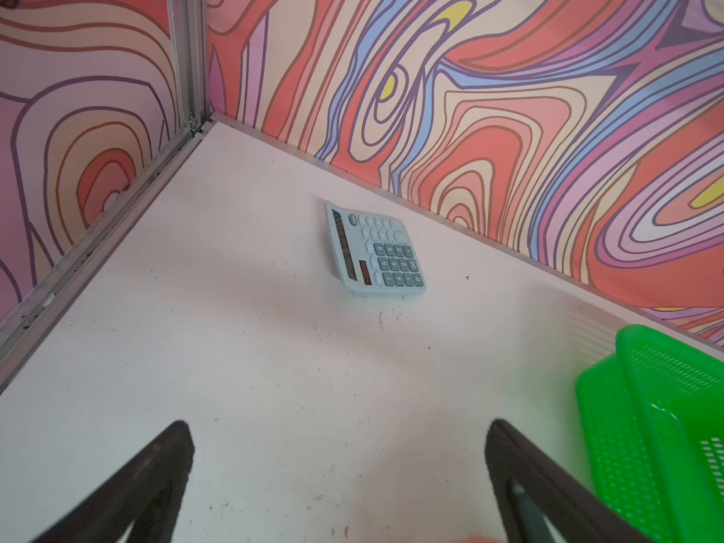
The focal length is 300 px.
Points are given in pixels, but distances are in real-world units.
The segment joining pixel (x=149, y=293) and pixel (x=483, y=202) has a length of 507 millimetres.
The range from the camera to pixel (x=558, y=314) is 530 millimetres.
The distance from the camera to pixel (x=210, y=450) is 259 millimetres.
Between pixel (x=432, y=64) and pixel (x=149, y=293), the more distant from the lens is pixel (x=432, y=64).
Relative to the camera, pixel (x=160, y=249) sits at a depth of 322 millimetres.
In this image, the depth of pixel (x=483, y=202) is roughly 537 millimetres.
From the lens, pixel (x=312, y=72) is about 420 millimetres away.
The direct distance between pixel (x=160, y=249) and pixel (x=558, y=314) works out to 593 millimetres.
